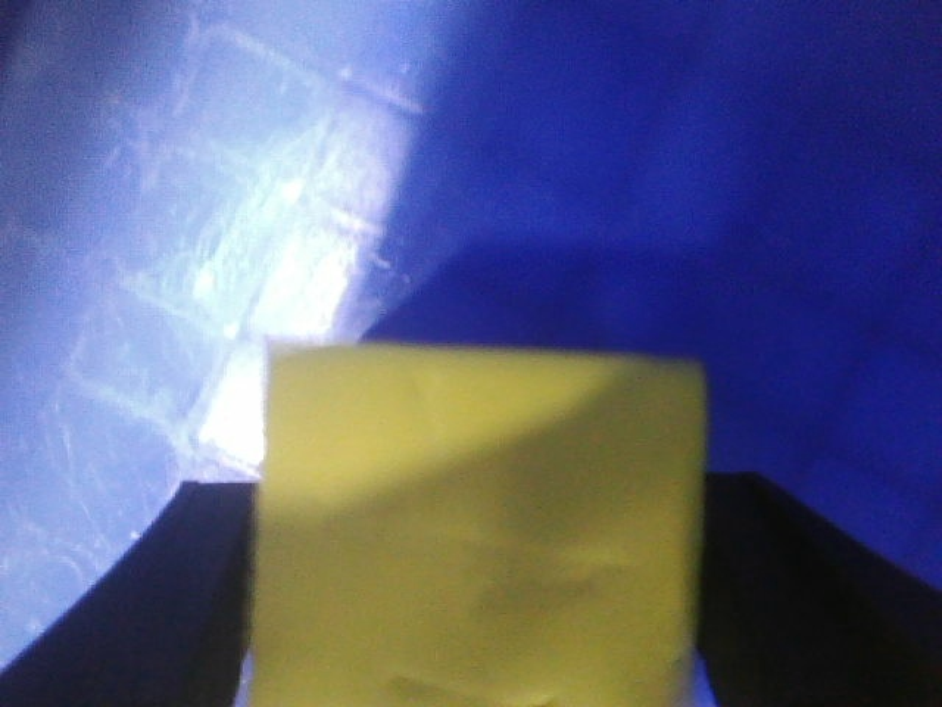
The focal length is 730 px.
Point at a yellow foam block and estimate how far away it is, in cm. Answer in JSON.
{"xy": [479, 516], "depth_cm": 8.4}
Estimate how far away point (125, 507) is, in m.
0.140
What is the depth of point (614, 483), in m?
0.085
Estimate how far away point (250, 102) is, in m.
0.129
